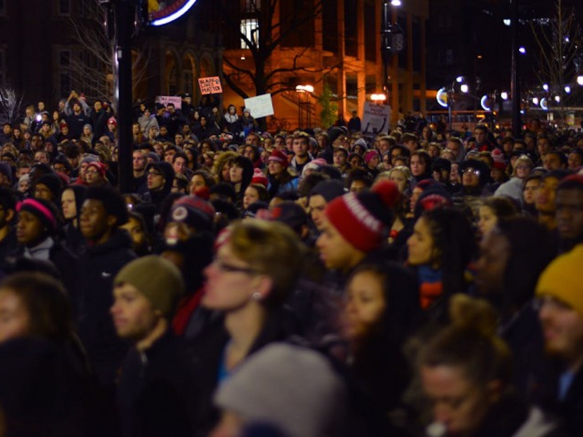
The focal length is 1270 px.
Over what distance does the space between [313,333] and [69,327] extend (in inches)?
38.7

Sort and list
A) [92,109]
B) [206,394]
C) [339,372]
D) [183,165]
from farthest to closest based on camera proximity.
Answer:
[92,109] > [183,165] > [206,394] > [339,372]

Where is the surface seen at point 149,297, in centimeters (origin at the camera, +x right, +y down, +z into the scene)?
(-60, 34, 538)

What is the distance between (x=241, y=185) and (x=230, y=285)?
962 cm

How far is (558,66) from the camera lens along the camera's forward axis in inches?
1895

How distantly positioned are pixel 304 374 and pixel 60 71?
2104 inches

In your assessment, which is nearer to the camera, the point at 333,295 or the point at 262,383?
the point at 262,383

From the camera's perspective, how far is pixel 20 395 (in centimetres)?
424

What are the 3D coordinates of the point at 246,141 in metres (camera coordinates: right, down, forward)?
(-0.83, -1.42, 23.27)

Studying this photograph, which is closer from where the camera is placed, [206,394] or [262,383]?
[262,383]

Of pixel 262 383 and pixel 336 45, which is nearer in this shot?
pixel 262 383

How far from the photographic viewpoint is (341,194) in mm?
9489

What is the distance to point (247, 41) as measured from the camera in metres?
51.2

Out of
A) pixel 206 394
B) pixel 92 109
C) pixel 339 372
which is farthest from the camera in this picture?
pixel 92 109

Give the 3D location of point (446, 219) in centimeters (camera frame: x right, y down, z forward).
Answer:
(88, 1, 726)

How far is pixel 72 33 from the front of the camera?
5375cm

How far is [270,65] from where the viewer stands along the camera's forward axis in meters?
69.9

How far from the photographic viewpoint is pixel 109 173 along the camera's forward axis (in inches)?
639

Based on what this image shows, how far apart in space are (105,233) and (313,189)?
2214 millimetres

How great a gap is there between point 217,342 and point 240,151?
14.5 metres

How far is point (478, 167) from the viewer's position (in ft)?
48.1

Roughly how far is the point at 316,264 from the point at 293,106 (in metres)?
64.1

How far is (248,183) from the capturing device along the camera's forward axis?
1428 cm
